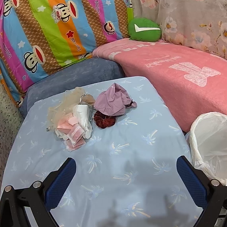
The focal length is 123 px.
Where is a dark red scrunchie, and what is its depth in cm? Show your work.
Pixel: (104, 120)
Endpoints: (93, 117), (114, 124)
Size in pixels = √((114 - 93)² + (124 - 117)²) = 22 px
True size ≈ 6.7 cm
Depth = focal length × true size / size in pixels = 123 × 6.7 / 22 = 37.5 cm
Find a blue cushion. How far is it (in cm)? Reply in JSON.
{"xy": [75, 75], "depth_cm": 76.3}
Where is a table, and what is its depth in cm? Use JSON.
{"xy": [150, 144], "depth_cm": 31.7}
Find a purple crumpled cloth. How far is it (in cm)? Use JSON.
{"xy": [112, 101], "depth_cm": 36.0}
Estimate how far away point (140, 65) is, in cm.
61.5
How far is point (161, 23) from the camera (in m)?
0.920
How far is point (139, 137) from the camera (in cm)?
33.8
